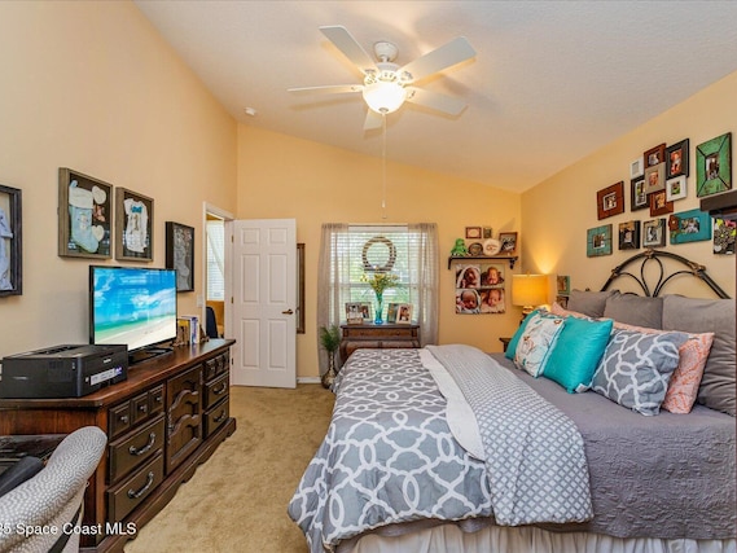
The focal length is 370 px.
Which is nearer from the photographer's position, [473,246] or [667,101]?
[667,101]

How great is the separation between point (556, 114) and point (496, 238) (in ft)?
7.03

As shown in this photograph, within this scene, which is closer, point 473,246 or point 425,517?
point 425,517

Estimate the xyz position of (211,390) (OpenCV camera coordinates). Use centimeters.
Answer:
(-119, 87, 289)

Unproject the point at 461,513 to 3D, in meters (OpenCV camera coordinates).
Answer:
(0.38, 0.96, 1.50)

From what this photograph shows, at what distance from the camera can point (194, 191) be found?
3714 mm

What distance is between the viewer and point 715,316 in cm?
181

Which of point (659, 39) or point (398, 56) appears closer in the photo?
point (659, 39)

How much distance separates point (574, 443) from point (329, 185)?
13.2 feet

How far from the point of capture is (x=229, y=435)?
320 cm

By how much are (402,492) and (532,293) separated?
2.90 metres

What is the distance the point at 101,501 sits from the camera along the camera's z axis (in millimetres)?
1776

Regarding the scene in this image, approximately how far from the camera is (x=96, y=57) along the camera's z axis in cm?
239

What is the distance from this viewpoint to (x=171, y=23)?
2.90 meters

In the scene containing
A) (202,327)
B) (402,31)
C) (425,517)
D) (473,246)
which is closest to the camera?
(425,517)

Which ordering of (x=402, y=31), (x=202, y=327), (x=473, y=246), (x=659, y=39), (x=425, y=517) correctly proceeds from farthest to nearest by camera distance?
(x=473, y=246), (x=202, y=327), (x=402, y=31), (x=659, y=39), (x=425, y=517)

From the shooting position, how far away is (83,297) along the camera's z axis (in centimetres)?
232

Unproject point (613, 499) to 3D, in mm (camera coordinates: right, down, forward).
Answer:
(1020, 927, 1528)

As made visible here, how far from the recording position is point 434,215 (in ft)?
15.8

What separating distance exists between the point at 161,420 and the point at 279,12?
2637 mm

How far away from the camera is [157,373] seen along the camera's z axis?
7.10ft

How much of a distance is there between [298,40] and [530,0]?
5.20ft

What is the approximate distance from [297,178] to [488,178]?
2.41m
